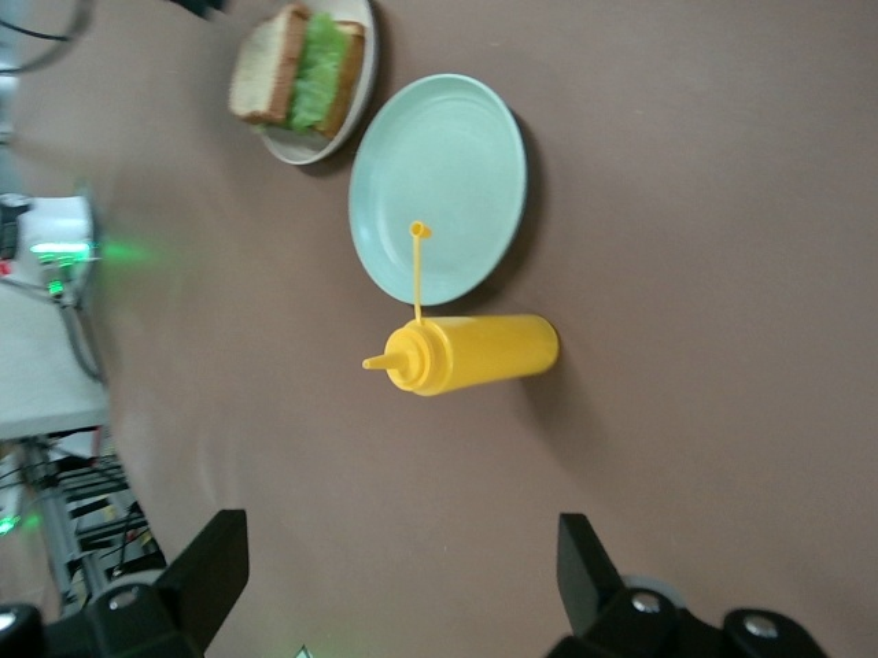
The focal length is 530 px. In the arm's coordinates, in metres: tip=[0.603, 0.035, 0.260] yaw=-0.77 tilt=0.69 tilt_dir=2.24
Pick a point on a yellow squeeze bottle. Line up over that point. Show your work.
Yellow squeeze bottle: pixel (434, 355)
Where the gripper would land: (659, 405)
Offset right in the image ≈ -0.078 m
Offset up in the image ≈ 0.042 m
Image right, in the arm's axes = (cos(yaw), sin(yaw)) = (cos(-0.77), sin(-0.77)) = (0.718, -0.696)
Image up, in the arm's axes = (-sin(yaw), cos(yaw)) = (0.696, 0.718)
Move = offset right × image right + offset up × image up = -0.078 × (0.718, -0.696) + 0.042 × (0.696, 0.718) = (-0.027, 0.084) m
Target = tip + move = (0.603, 0.035) + (-0.027, 0.084) = (0.576, 0.119) m
Distance to move = √((-0.027)² + 0.084²) = 0.088 m
Lined up to begin with (within 0.02 m)? 0.088 ≥ 0.02, so no
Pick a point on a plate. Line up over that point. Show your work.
Plate: pixel (441, 161)
Where the gripper would land: (659, 405)
Offset right in the image ≈ -0.191 m
Offset up in the image ≈ 0.202 m
Image right, in the arm's axes = (cos(yaw), sin(yaw)) = (cos(-0.77), sin(-0.77)) = (0.718, -0.696)
Image up, in the arm's axes = (-sin(yaw), cos(yaw)) = (0.696, 0.718)
Move = offset right × image right + offset up × image up = -0.191 × (0.718, -0.696) + 0.202 × (0.696, 0.718) = (0.003, 0.278) m
Target = tip + move = (0.603, 0.035) + (0.003, 0.278) = (0.606, 0.313) m
Distance to move = √(0.003² + 0.278²) = 0.278 m
Lined up to begin with (within 0.02 m)? 0.278 ≥ 0.02, so no
